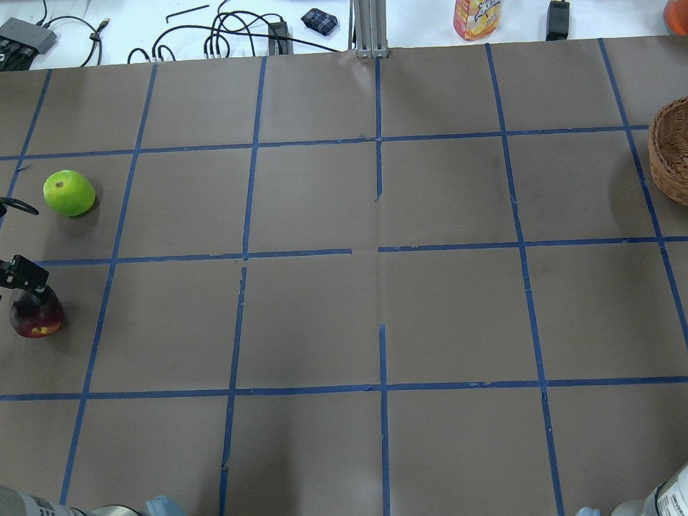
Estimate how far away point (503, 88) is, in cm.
101.6
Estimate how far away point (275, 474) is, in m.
0.743
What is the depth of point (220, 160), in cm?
98.7
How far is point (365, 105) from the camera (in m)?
1.022
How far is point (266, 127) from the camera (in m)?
1.007
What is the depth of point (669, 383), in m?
0.769
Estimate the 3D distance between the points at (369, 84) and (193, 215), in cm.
44.4
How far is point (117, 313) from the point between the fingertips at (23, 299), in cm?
14.2
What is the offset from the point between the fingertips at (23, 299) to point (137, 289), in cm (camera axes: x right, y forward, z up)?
16.3, 5.5, 1.3
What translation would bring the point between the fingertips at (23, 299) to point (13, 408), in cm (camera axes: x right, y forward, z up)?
-0.3, -1.8, -17.5
